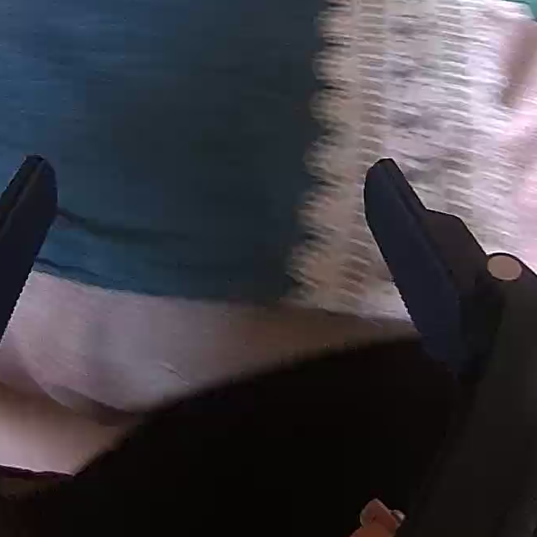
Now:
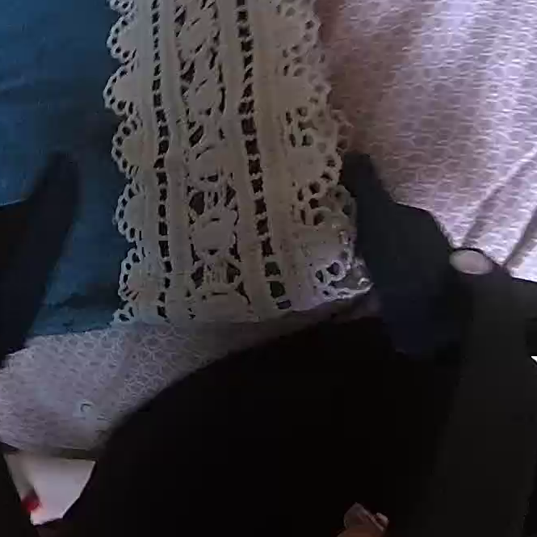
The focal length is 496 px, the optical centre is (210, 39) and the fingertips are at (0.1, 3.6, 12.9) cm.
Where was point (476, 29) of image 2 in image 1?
out of view
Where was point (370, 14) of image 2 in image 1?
[525, 122]
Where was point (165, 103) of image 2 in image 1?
[380, 138]
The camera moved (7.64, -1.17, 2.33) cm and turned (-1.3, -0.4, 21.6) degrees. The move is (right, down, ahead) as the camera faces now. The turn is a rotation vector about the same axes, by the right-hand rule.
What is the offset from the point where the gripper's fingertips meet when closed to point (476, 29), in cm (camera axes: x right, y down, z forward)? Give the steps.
Match in image 1: out of view, so can't triangulate
Estimated depth ≈ 12.4 cm
Right of the camera ≈ 7.4 cm
Down from the camera ≈ -0.3 cm
Offset = (right, down, depth) - fingertips = (7.4, -0.3, 12.4) - (0.1, 3.6, 12.9) = (7.3, -3.9, -0.5) cm
Between the fingers? no
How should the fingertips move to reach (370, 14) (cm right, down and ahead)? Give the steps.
Match in image 1: (525, 122)
Lens distortion: too large to triangulate
Estimated depth ≈ 13.2 cm
Right of the camera = (x - centre x) * depth / focal length = (370 - 210) * 13.2 / 496 = 4.3 cm
Down from the camera = (y - centre y) * depth / focal length = (14 - 39) * 13.2 / 496 = -0.7 cm
Offset = (right, down, depth) - fingertips = (4.3, -0.7, 13.2) - (0.1, 3.6, 12.9) = (4.2, -4.3, 0.3) cm
Between the fingers? no
